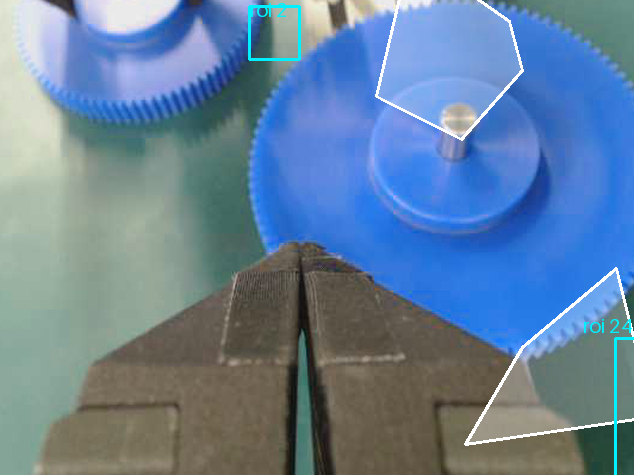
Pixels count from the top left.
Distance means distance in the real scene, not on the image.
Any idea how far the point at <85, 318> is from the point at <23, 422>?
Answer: 4.6 centimeters
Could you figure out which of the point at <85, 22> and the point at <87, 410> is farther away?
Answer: the point at <85, 22>
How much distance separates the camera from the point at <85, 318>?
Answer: 31.2 centimeters
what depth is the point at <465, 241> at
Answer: 26.5 centimeters
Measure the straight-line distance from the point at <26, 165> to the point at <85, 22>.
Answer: 6.9 centimeters
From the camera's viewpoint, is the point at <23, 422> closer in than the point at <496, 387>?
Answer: no
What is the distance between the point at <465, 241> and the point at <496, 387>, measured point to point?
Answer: 18.2 centimeters
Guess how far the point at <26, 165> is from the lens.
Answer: 34.3 centimeters
